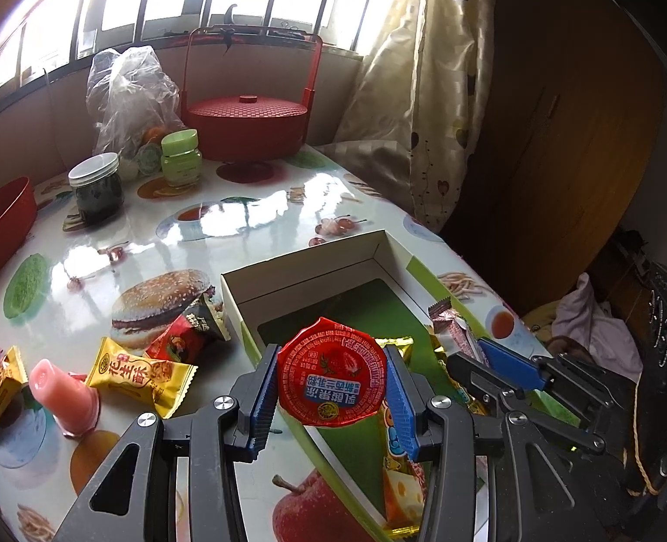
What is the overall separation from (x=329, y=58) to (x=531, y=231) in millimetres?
808

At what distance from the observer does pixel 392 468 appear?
0.111 meters

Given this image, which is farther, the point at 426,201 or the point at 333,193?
the point at 426,201

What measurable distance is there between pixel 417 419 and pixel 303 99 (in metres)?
0.525

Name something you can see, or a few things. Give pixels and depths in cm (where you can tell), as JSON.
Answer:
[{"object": "crumpled clear plastic bag", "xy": [126, 96]}, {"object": "green floor", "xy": [360, 307], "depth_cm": 21.0}, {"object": "tall handle", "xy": [313, 71], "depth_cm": 38.7}, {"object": "red foil lid", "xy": [332, 378], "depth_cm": 10.3}, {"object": "pink jelly cup standing lid-down", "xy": [61, 394]}, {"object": "glossy food-print tablecloth", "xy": [227, 213], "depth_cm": 26.5}]

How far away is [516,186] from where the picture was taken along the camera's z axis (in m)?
0.696

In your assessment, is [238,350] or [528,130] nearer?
[238,350]

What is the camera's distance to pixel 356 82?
0.610 metres

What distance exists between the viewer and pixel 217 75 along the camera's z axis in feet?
1.308

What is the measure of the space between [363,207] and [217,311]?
0.723ft

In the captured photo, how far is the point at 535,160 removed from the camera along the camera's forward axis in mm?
611

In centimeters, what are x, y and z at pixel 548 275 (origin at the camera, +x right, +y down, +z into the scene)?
(74.1, 0.4, 70.0)

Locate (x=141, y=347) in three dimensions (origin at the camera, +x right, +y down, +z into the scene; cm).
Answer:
(-13.2, 5.1, 14.3)

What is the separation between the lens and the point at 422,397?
0.259 ft

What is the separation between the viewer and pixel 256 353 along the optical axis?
0.432 feet

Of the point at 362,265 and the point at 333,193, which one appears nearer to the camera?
the point at 362,265

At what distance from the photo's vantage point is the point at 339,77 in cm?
58.9

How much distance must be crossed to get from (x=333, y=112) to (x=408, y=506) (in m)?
0.788
